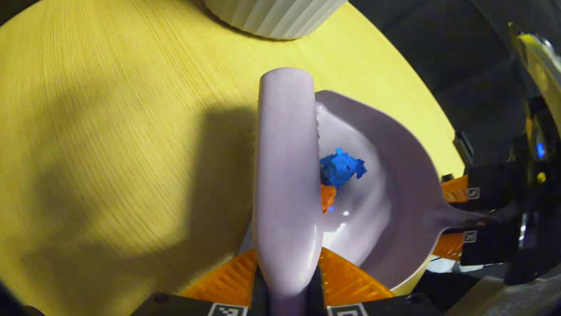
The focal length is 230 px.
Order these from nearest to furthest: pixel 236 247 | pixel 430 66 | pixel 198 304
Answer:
pixel 198 304
pixel 236 247
pixel 430 66

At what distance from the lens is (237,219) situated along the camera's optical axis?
0.178m

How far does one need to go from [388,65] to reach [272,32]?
228 mm

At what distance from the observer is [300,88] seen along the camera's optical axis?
0.447ft

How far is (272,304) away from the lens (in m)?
0.098

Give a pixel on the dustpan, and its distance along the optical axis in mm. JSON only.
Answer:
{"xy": [385, 197], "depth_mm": 219}

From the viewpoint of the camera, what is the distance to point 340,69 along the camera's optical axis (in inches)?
10.65

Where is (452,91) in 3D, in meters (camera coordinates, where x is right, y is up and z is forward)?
(0.617, 0.258, 0.621)

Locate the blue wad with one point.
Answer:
(341,166)

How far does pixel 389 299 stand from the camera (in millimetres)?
72

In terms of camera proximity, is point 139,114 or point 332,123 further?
point 332,123

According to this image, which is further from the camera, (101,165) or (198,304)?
(101,165)

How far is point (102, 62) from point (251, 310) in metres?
0.239

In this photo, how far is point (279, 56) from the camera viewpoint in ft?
0.762

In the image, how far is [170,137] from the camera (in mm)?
168

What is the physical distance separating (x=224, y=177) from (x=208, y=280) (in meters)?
0.098

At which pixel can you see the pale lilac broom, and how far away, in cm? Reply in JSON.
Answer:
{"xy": [286, 168], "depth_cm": 12.0}

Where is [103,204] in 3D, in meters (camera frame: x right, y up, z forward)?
(-0.134, -0.043, 0.134)

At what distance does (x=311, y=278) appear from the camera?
4.16 inches

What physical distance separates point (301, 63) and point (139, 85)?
0.176m

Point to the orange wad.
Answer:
(327, 196)
